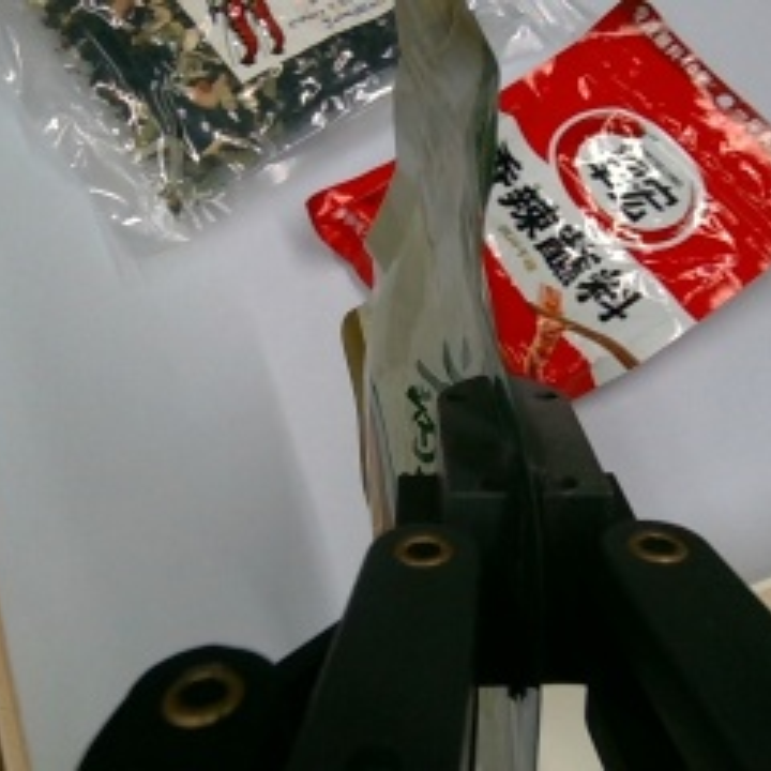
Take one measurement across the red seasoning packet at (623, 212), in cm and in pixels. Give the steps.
Real span ≈ 15.1 cm
Endpoints: (525, 81), (700, 315)
Span in pixels = √((700 − 525)² + (315 − 81)²) = 292 px
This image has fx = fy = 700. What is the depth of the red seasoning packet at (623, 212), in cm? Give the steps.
Distance = focal length × real span / span in pixels = 700 × 15.1 / 292 = 36.2 cm
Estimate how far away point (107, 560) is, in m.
0.28
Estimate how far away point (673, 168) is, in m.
0.35
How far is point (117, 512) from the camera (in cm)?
28.2
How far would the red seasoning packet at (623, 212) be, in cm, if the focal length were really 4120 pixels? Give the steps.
Distance = focal length × real span / span in pixels = 4120 × 15.1 / 292 = 213.1 cm
